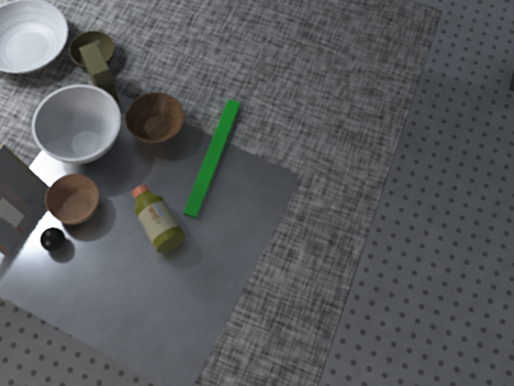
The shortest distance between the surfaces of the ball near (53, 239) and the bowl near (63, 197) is 1.0 cm.
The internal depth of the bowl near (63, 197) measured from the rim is 3.6 cm.
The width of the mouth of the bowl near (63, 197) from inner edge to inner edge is 8.7 cm.
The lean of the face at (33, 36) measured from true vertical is 89°.
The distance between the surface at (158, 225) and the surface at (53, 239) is 17.7 cm.
